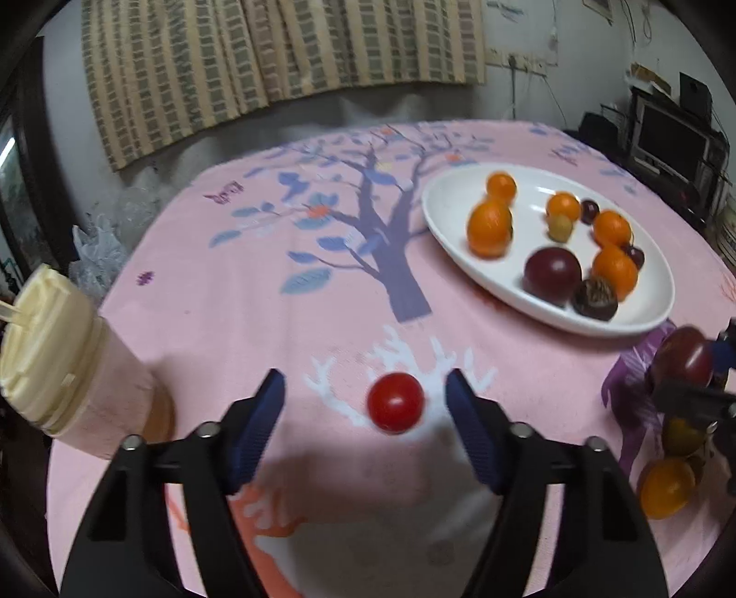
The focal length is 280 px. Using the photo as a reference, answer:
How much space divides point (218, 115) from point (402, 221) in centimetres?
83.1

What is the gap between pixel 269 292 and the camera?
0.21 m

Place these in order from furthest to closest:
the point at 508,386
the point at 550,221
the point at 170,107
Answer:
the point at 170,107 > the point at 550,221 > the point at 508,386

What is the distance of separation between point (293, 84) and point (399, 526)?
1024 millimetres

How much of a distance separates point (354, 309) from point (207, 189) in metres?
0.40

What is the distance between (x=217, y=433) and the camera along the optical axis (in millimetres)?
70

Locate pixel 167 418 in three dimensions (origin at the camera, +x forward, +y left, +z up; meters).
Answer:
(0.139, 0.127, -0.075)

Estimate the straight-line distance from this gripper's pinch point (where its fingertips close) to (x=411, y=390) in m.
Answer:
0.02

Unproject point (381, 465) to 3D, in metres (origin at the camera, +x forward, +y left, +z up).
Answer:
(0.124, -0.009, -0.081)

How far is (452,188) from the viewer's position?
0.867ft

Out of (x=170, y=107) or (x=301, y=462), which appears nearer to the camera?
(x=301, y=462)

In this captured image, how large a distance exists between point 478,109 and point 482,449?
1227mm

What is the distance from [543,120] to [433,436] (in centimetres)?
139.7

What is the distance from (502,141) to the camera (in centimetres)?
44.5

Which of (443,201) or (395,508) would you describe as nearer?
(395,508)

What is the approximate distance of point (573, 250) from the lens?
0.686 feet

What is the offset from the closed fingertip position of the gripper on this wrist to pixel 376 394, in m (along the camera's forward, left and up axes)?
(0.001, -0.006, -0.010)

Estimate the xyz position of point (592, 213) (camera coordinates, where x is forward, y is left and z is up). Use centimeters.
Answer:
(22.4, -25.1, 9.8)

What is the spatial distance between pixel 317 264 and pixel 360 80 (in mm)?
828

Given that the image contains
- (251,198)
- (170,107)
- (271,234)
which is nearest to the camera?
(271,234)

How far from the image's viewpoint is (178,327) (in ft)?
0.65

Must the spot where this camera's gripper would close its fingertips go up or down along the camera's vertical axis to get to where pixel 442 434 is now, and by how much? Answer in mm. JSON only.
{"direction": "down", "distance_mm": 34}

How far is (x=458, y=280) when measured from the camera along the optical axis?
7.81 inches

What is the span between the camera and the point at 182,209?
0.37m

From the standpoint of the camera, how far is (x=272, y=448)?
13.2cm

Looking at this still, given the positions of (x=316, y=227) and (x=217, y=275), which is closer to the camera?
(x=217, y=275)

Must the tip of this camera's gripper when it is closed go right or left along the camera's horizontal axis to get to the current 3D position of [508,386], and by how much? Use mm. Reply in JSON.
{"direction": "right", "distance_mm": 83}
